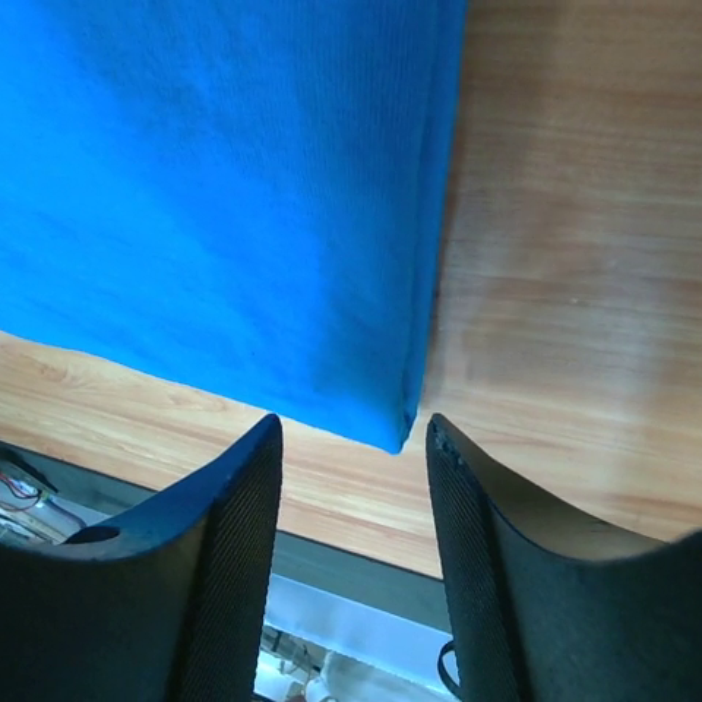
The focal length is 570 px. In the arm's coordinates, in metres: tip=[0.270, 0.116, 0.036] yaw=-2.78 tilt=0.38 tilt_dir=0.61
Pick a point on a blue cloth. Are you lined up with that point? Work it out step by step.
Blue cloth: pixel (187, 190)
Going straight down, the gripper lands at: (374, 381)
Gap right in the image ≈ -0.042 m
Gap up in the image ≈ 0.055 m
Image right, in the arm's axes = (cos(yaw), sin(yaw)) = (cos(-2.78), sin(-2.78)) = (-0.935, -0.354)
Image up, in the arm's axes = (-sin(yaw), cos(yaw)) = (0.354, -0.935)
Move = gap right * image right + gap up * image up = -0.042 * (-0.935, -0.354) + 0.055 * (0.354, -0.935) = (0.059, -0.037) m
New position = tip + move = (0.270, 0.116) + (0.059, -0.037) = (0.329, 0.079) m
Distance to move = sqrt(0.059^2 + (-0.037)^2) = 0.070 m
Lined up (within 0.02 m)? 0.070 >= 0.02, so no
